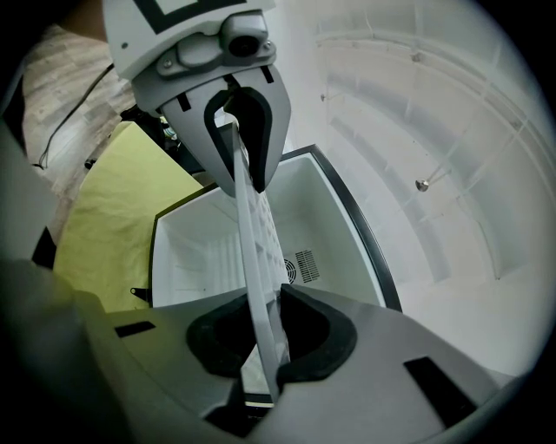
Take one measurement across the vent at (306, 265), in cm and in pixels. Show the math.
Real size: about 9.2 cm
Endpoints: (302, 251), (312, 281)
Size in the image = sqrt((312 - 302)^2 + (281 - 251)^2) = 32 px
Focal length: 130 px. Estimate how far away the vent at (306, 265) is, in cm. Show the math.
Distance = focal length * real size / size in the image = 130 * 9.2 / 32 = 37.4 cm
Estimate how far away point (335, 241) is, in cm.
24.9
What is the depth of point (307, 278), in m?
0.344
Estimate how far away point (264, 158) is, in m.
0.110
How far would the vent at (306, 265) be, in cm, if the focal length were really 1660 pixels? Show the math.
Distance = focal length * real size / size in the image = 1660 * 9.2 / 32 = 477.2 cm
